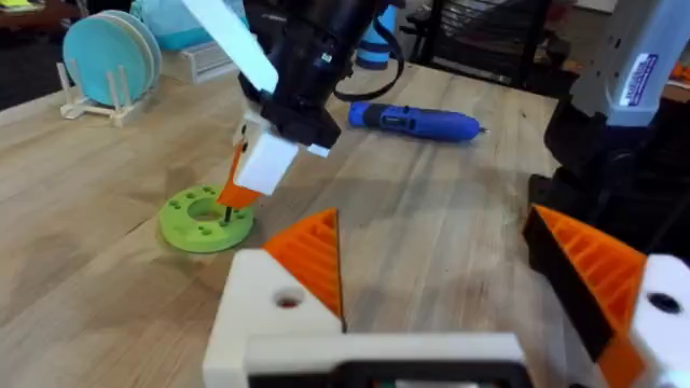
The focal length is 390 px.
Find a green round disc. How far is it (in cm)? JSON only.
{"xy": [197, 232], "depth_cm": 36.9}
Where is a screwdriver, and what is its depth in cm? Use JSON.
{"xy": [432, 124], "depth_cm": 59.9}
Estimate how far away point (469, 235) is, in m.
0.445
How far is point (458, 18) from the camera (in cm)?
163.4
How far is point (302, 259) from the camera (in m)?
0.145
